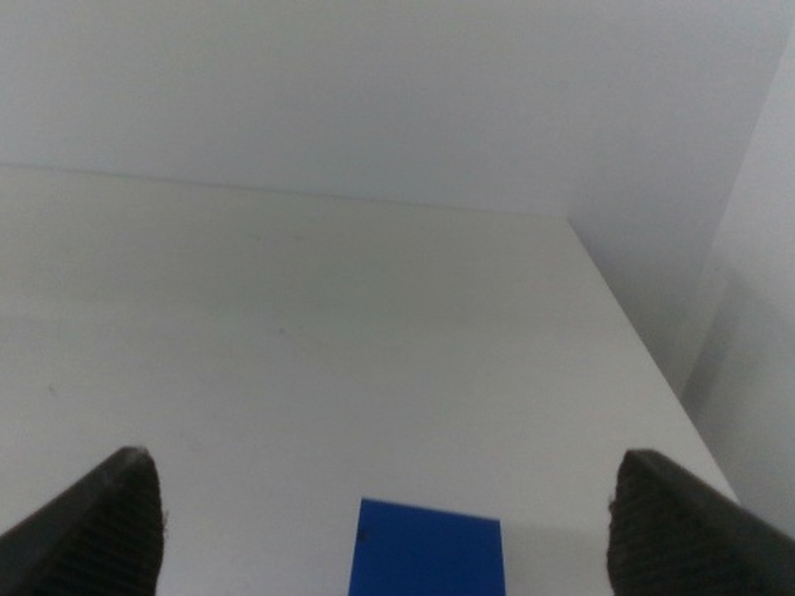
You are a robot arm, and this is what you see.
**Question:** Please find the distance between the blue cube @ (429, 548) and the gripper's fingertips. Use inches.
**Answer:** 5.8

